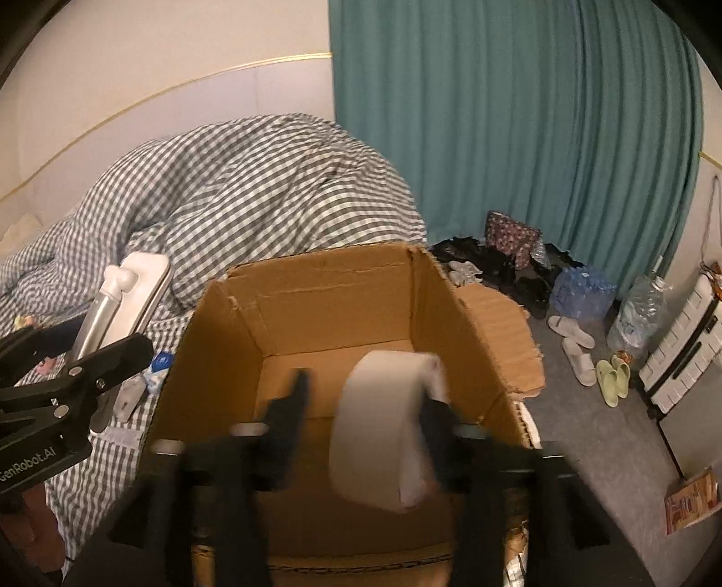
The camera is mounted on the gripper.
Of the spot at (408, 110) and the spot at (339, 229), the camera is farther from the spot at (408, 110).
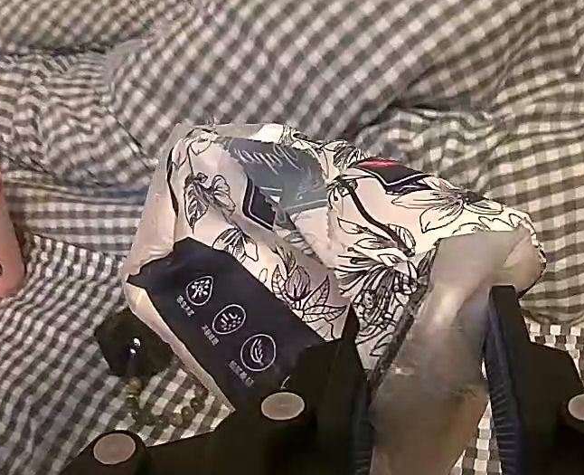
Of the spot at (326, 431) and the spot at (579, 184), the camera is farther from the spot at (579, 184).
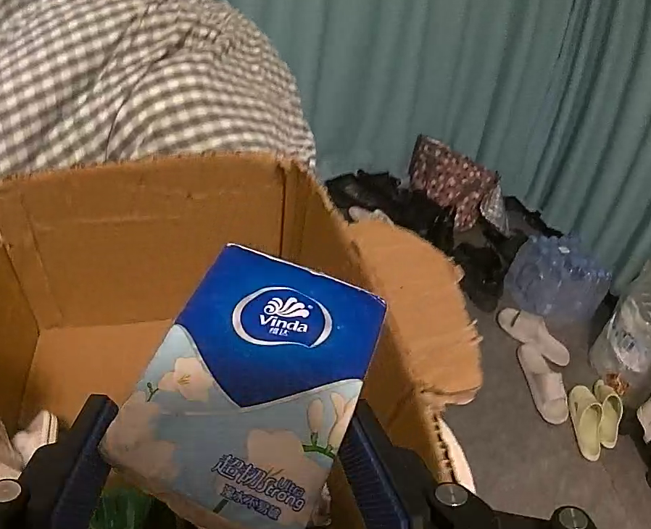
Of the spot at (470, 167) and the spot at (139, 177), the camera is farther from the spot at (470, 167).
